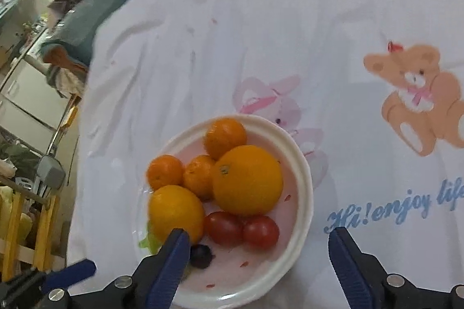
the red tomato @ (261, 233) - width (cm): 3.0
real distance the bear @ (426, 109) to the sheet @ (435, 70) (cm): 5.5
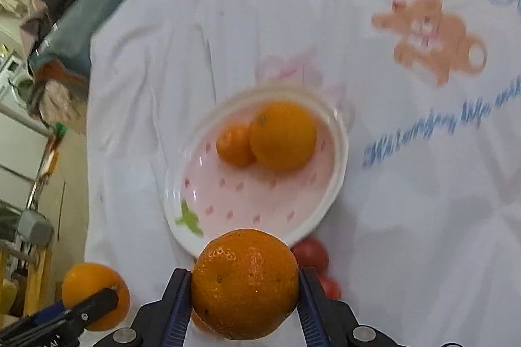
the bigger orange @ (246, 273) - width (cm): 3.9
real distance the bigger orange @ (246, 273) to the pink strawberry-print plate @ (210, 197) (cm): 23.7
